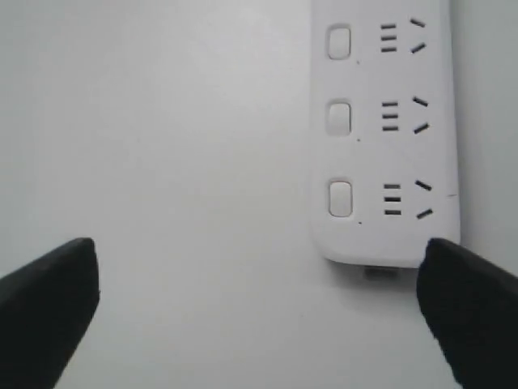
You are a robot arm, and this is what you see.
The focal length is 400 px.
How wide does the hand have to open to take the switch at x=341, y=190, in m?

0.011

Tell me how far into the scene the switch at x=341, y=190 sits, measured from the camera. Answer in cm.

20.5

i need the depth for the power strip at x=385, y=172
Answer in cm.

20.0

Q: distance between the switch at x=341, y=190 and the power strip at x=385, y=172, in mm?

24

